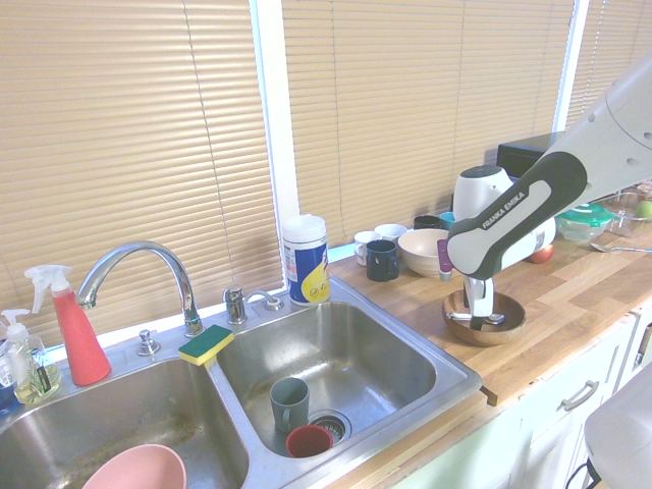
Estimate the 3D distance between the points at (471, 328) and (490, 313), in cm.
10.3
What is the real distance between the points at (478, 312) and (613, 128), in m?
0.395
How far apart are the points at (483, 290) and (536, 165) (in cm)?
28.0
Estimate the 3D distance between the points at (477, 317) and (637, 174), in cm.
42.2
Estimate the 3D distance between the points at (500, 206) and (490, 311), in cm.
26.5
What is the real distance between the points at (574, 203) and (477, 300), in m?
0.289
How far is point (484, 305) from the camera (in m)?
0.715
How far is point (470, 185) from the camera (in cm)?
66.6
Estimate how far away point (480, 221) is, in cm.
56.4
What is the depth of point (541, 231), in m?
0.606
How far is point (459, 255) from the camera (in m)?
0.606
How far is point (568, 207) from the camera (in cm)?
47.3
